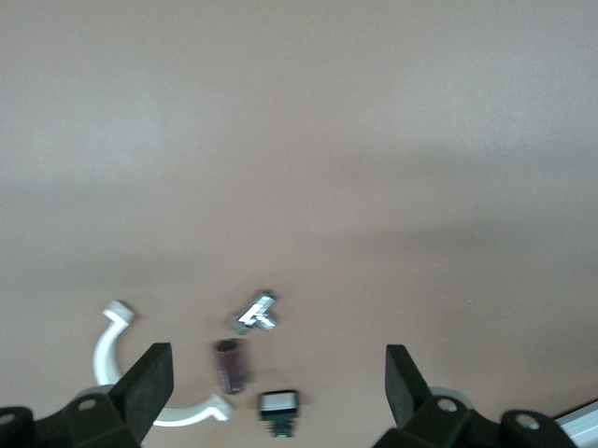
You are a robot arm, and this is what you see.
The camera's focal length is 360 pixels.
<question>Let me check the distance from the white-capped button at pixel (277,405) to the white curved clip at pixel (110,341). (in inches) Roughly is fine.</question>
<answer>9in.</answer>
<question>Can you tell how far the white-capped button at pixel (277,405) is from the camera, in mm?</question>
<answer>447mm.</answer>
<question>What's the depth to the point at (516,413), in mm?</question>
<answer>99mm.</answer>
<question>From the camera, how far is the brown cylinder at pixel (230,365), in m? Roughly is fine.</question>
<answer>0.43m.</answer>
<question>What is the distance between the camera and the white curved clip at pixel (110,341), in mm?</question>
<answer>429mm.</answer>
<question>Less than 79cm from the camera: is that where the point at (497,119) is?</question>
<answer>Yep.</answer>
